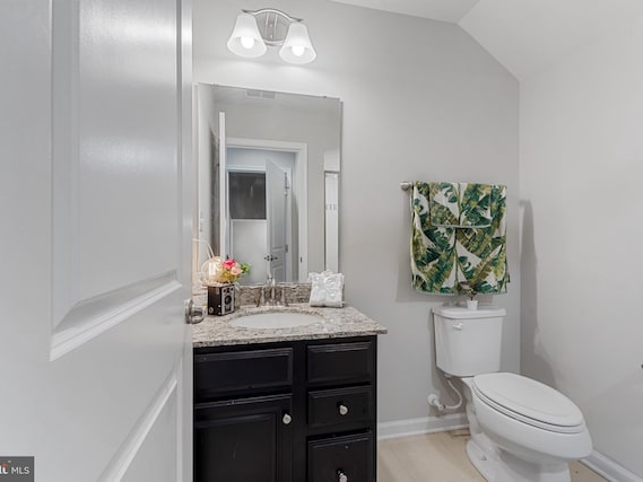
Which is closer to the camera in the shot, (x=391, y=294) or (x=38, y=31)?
(x=38, y=31)

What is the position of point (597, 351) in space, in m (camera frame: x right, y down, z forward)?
(1.41, 0.57, 1.71)

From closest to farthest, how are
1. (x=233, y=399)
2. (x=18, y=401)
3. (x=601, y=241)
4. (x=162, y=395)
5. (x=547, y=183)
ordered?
1. (x=18, y=401)
2. (x=162, y=395)
3. (x=233, y=399)
4. (x=601, y=241)
5. (x=547, y=183)

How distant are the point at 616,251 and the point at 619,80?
0.83m

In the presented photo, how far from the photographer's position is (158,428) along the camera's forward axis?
2.02 ft

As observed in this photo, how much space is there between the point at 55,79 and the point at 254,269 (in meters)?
1.50

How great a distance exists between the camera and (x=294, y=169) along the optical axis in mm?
1839

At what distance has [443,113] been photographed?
2056mm

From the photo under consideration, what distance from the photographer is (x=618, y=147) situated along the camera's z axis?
1.62 meters

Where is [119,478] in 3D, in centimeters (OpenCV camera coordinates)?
(-27, 32, 44)

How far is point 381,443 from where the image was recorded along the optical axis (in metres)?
1.93

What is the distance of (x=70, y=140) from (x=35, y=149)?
0.14 ft

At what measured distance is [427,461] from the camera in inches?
70.1

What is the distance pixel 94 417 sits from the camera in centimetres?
37

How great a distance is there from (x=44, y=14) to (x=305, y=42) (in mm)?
1650

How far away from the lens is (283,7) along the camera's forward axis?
179cm

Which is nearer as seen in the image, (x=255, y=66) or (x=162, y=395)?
(x=162, y=395)

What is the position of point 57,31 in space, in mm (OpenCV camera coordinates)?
(-248, -197, 308)

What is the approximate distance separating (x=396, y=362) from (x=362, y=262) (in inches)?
25.3

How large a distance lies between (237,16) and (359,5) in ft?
2.28

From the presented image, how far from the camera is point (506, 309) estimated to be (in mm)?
2177

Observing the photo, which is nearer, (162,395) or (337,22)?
(162,395)

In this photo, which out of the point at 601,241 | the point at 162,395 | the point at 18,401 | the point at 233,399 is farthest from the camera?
the point at 601,241
